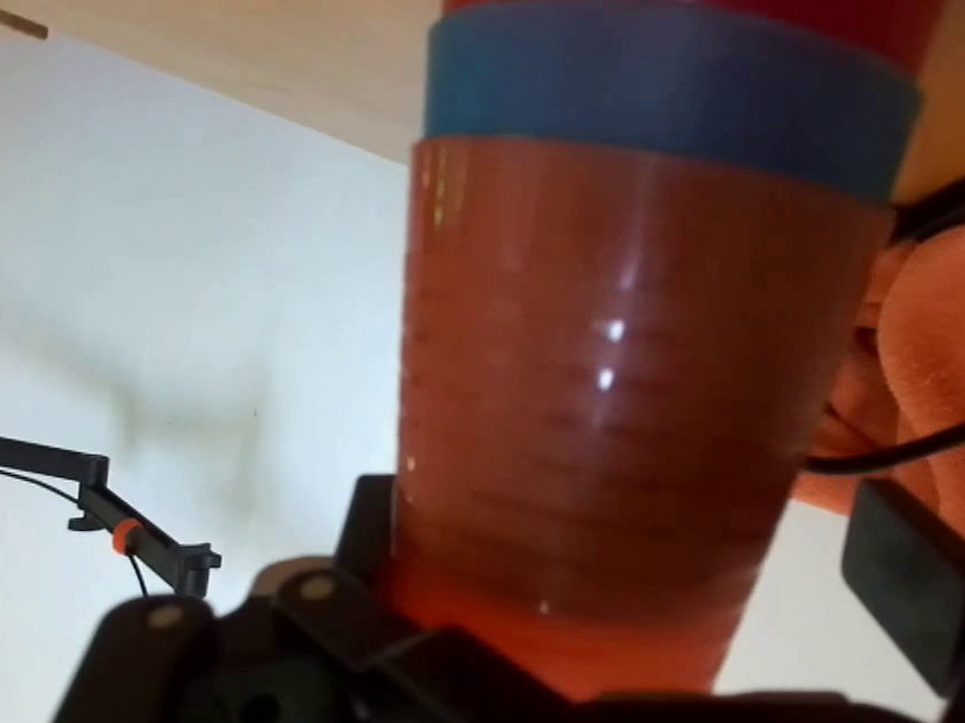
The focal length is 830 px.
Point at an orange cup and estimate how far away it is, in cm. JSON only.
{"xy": [636, 282], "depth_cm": 10.4}
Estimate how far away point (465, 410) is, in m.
0.118
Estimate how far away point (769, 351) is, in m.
0.110
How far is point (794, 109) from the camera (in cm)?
9.8
